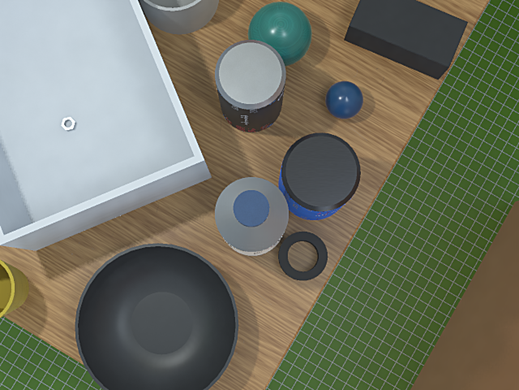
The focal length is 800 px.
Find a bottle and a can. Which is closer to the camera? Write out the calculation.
Bottle: pixel (251, 215), depth ≈ 66.2 cm
Can: pixel (250, 84), depth ≈ 73.9 cm
Compare the depths: 66.2 < 73.9
Answer: bottle
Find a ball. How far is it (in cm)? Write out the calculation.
Position in the image: (344, 100)
Edge pixels: (344, 81), (344, 119)
Size in pixels = 119 - 81 = 38 px
True size ≈ 3.8 cm
Depth = focal length * true size / size in pixels = 800 * 3.8 / 38 = 80.0 cm
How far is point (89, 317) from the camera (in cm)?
80.8
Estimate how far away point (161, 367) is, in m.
0.82
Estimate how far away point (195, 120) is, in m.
0.86
